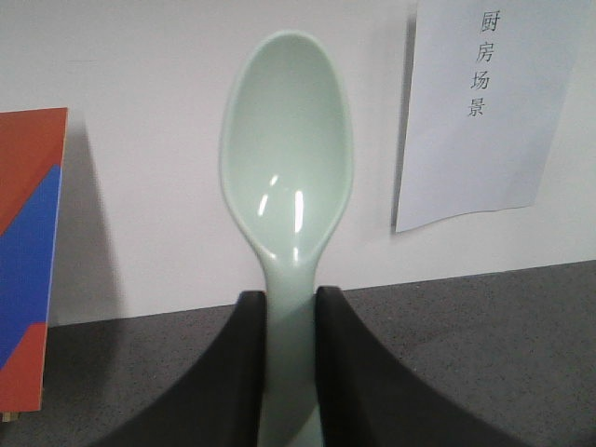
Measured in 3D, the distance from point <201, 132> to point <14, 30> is 21.8 centimetres.
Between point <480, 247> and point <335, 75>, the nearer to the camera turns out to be point <335, 75>.
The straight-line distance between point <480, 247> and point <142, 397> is 50.9 centimetres.
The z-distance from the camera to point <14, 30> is 48.5 centimetres.
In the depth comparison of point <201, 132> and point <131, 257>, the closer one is point <201, 132>.
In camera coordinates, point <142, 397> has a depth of 58.1 centimetres.
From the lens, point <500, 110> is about 56.8 centimetres away.
